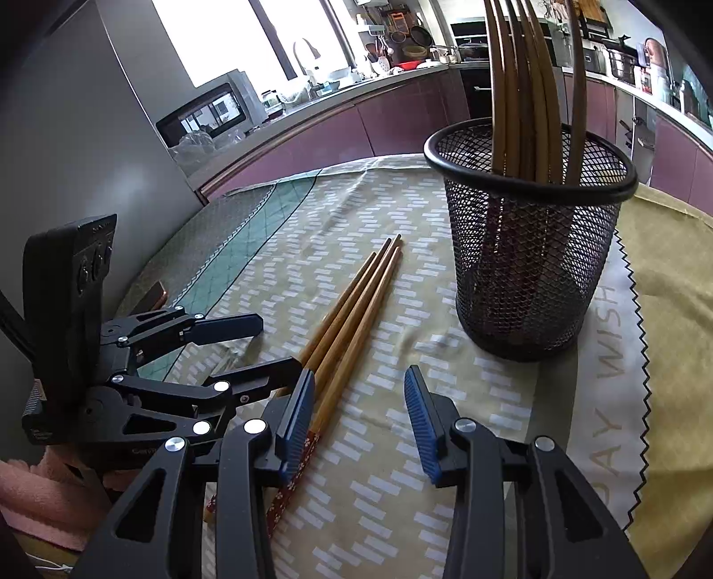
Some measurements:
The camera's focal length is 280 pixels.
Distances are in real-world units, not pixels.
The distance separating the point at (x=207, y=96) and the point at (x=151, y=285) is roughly 27.3 inches.
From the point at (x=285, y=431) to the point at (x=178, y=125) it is 37.5 inches.
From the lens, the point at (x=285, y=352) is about 7.1 inches away.
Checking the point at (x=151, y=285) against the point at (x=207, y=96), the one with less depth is the point at (x=151, y=285).
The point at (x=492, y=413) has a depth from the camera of 4.5 inches.
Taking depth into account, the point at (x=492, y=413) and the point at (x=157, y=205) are 24.6 inches apart.
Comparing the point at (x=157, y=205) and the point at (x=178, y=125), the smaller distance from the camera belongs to the point at (x=157, y=205).
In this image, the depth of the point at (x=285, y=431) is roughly 3.1 inches.
